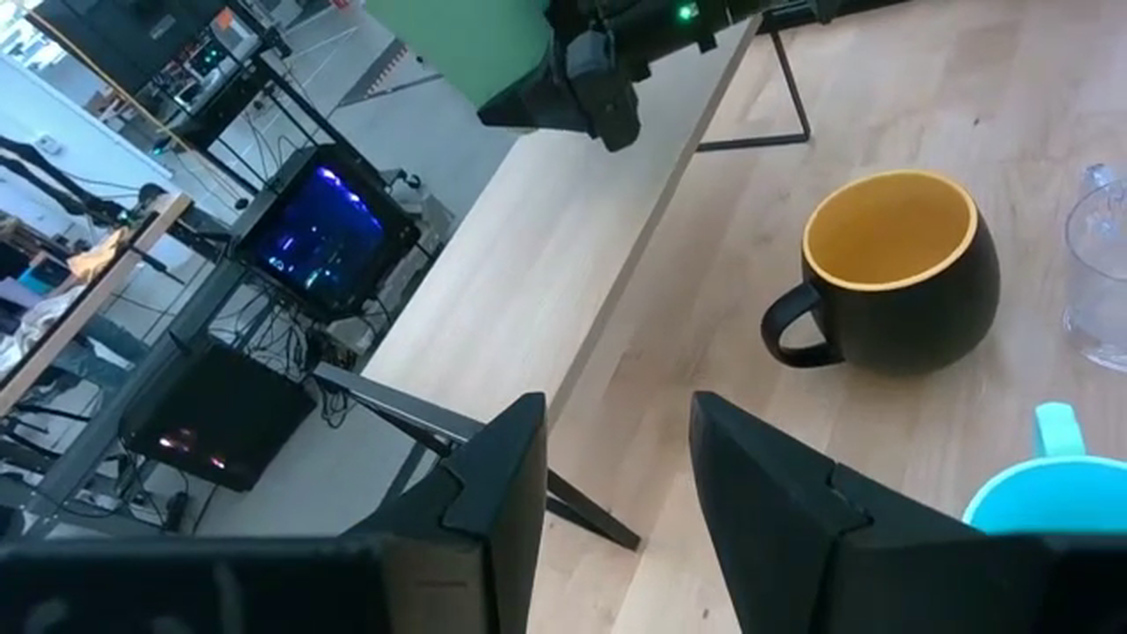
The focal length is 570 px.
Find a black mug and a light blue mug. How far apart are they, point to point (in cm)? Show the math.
Black mug: at (898, 291), depth ~ 29.3 cm
Light blue mug: at (1059, 493), depth ~ 24.1 cm
Gap in the image plane ~ 9.7 cm
Depth gap = 29.3 - 24.1 = 5.2 cm
Distance = sqrt(gap in the image plane**2 + depth gap**2) = sqrt(9.7**2 + 5.2**2) = 11.0 cm
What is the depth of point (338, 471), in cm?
206.3
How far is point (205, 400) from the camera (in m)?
2.158
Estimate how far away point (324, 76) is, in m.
4.916
